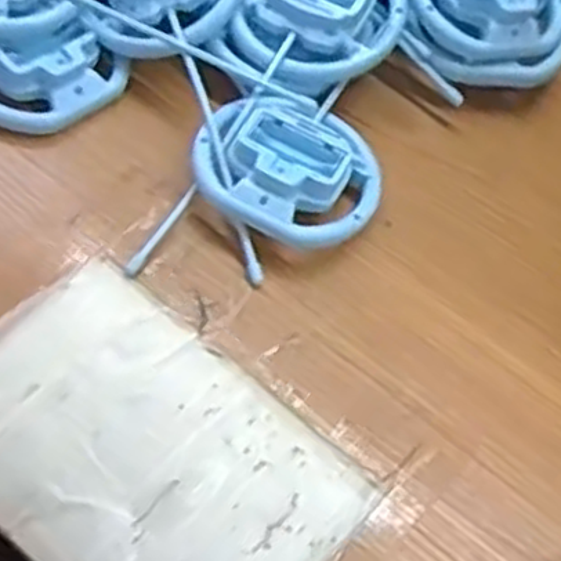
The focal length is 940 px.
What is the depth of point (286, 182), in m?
0.508
